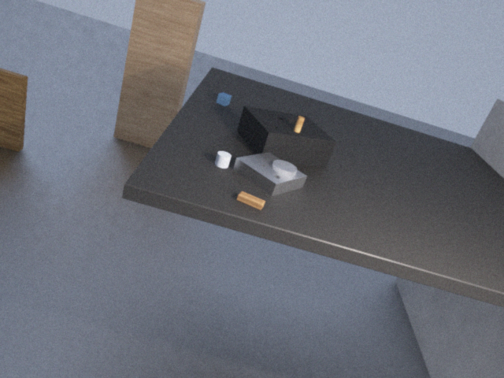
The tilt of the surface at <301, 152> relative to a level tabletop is 90°.
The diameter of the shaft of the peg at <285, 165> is 2.1 inches.
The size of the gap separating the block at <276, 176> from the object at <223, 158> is 0.5 inches.
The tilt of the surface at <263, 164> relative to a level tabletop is 0°.
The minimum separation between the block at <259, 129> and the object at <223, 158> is 4.1 inches.
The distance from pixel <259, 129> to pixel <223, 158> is 6.2 inches.
